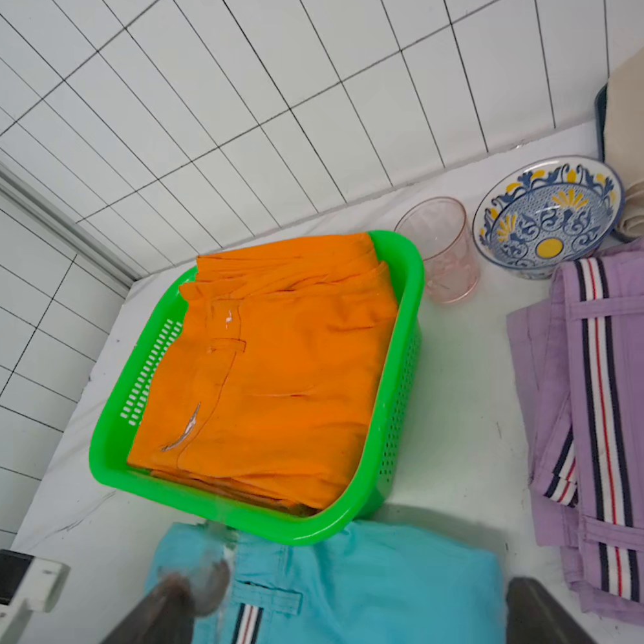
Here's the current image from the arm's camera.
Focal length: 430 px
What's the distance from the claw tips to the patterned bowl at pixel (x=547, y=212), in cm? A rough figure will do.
42
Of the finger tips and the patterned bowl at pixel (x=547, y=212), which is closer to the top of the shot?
The patterned bowl at pixel (x=547, y=212)
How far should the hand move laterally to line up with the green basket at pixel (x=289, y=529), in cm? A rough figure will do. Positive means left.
5
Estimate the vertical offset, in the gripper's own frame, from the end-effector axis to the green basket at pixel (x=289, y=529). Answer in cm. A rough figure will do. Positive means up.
-15
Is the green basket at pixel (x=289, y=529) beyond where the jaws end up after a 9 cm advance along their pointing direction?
Yep
